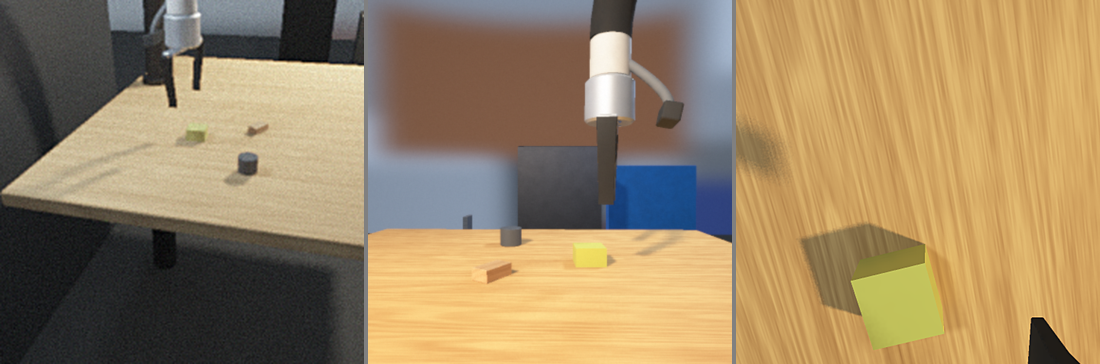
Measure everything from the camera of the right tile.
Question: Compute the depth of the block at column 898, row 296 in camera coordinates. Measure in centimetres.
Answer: 18.5

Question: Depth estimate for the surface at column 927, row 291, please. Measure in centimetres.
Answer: 18.4

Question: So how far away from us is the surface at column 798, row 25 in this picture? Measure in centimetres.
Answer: 18.3

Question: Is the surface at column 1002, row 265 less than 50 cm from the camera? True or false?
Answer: true

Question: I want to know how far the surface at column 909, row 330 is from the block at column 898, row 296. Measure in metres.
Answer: 0.021

